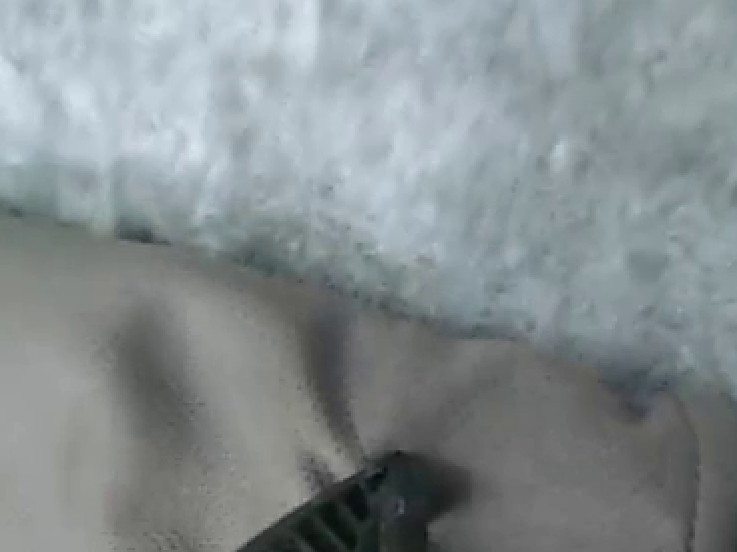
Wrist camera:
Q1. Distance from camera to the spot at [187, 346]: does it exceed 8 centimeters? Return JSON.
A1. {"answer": true}

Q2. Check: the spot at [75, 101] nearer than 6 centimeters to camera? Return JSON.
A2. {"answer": false}

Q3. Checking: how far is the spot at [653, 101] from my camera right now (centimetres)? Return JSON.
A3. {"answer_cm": 12}

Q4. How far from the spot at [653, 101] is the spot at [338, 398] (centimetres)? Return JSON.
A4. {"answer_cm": 6}

